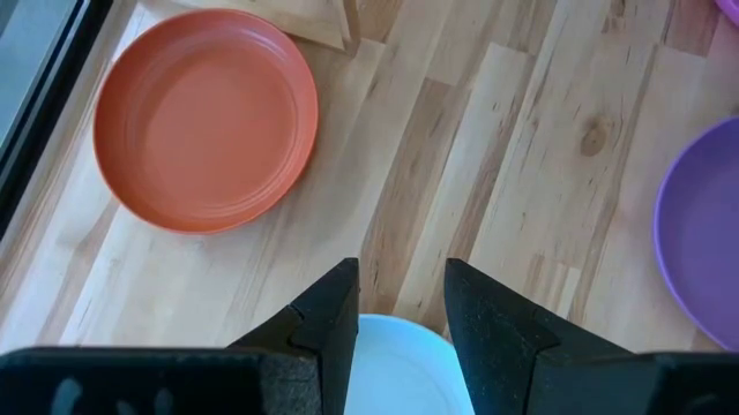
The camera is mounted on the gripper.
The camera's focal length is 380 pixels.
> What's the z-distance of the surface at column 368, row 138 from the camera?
0.33 meters
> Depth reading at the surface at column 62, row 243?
0.34 meters
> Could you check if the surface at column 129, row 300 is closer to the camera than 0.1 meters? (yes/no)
No
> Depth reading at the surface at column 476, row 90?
0.33 meters
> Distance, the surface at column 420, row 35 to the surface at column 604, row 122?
0.18 meters
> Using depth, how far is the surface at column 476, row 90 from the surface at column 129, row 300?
0.36 meters
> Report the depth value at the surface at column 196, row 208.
0.32 meters
